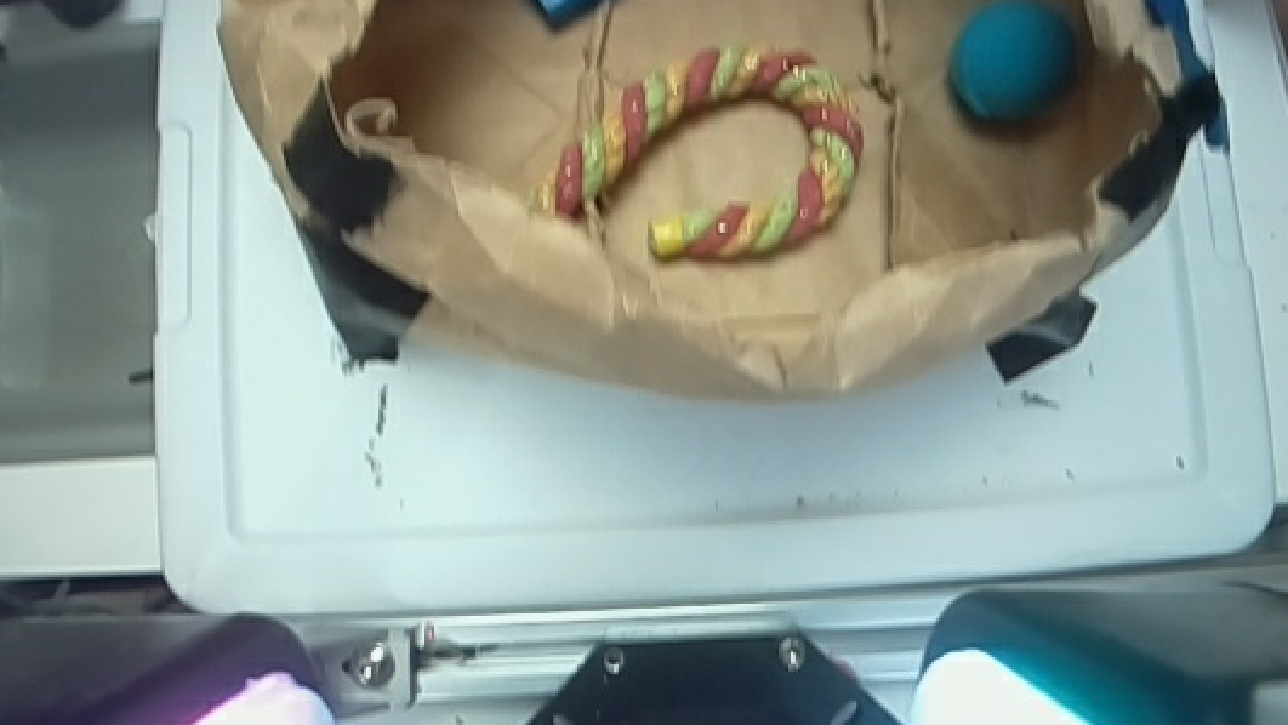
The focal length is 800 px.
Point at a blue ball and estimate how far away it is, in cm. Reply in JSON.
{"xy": [1015, 59], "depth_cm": 25.9}
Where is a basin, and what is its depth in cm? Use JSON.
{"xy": [15, 250], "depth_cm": 36.2}
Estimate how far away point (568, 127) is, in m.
0.288
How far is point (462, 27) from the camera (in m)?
0.294
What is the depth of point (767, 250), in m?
0.279
